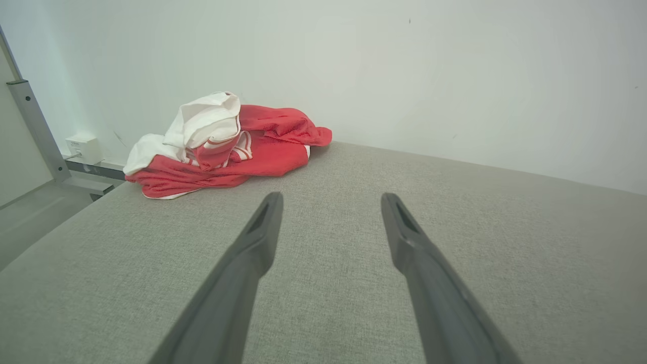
How far back from point x=298, y=228 is the small white box near x=83, y=147 along the optical axis, in cm? A rough figure will do.
55 cm
Let me know the depth of the garment near x=227, y=146. (Unit: cm) A rough figure will do.
32 cm
Estimate the distance from the camera to point x=446, y=192. (Unit: cm) A rough figure will do.
35 cm
In the actual world, point x=368, y=214 is how far from point x=446, y=192, in cm? A rough figure will do.
13 cm
What's the camera depth reading for point x=526, y=176, in cm? A rough figure will do.
44 cm
Is the camera more than 30 cm away from point x=377, y=106?
yes
Compute the depth of point x=296, y=175 in camera coordinates. (Unit: cm) A rough figure will do.
36 cm
what is distance of point x=368, y=214 to the camera
(Unit: cm) A rough figure will do.
29 cm
